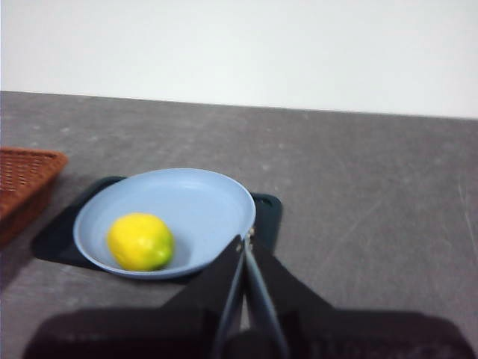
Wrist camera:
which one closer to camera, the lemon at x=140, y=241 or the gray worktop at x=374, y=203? The lemon
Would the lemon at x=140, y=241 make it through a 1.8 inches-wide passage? Nope
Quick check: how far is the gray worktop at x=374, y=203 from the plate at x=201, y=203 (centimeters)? 22.8 centimeters
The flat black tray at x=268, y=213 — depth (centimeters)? 42.3 centimeters
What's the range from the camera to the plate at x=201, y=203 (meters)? 0.430 meters
